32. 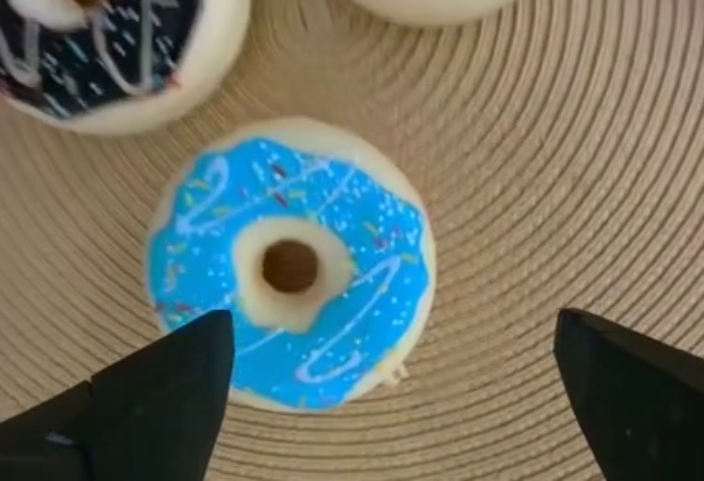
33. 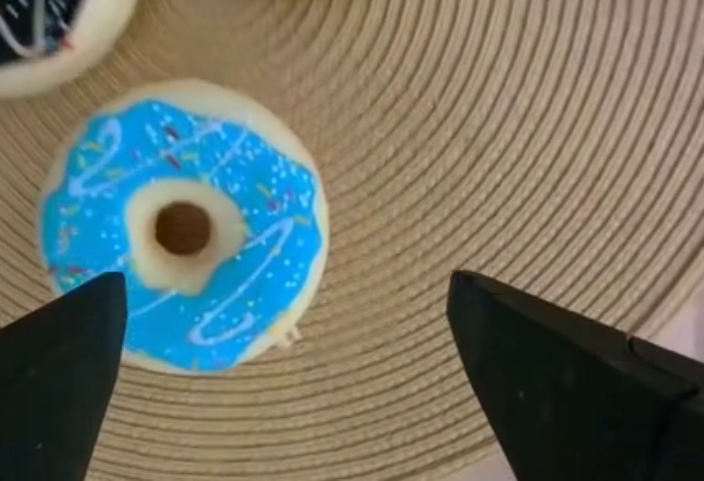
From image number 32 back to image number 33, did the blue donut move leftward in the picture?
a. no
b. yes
b
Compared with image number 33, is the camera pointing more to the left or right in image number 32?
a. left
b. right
a
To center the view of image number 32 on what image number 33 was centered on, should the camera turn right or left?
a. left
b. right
b
